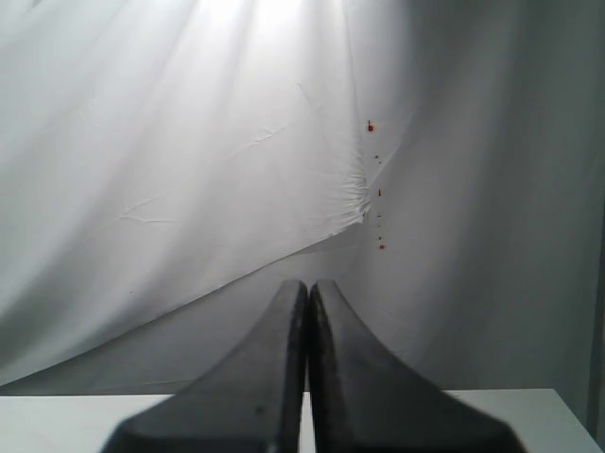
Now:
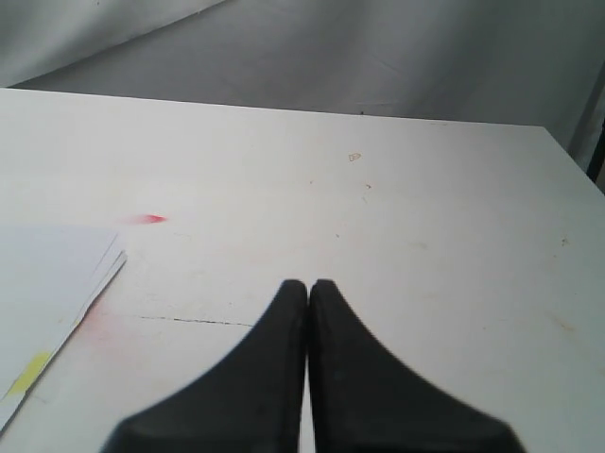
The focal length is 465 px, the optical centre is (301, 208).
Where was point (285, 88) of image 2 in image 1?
hidden
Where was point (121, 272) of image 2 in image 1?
out of view
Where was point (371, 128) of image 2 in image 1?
hidden
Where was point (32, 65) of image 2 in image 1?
[66, 346]
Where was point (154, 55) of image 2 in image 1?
[178, 327]
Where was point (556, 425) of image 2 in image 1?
out of view
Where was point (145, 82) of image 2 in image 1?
[167, 352]
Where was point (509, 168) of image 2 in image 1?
out of view
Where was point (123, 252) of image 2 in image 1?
out of view
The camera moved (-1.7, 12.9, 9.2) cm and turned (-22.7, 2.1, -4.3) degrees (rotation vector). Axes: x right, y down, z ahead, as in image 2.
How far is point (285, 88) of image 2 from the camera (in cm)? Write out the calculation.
In image 1: hidden, so can't triangulate
Estimated depth ≈ 94.6 cm
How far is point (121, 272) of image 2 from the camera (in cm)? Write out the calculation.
In image 1: out of view, so can't triangulate
Estimated depth ≈ 38.2 cm
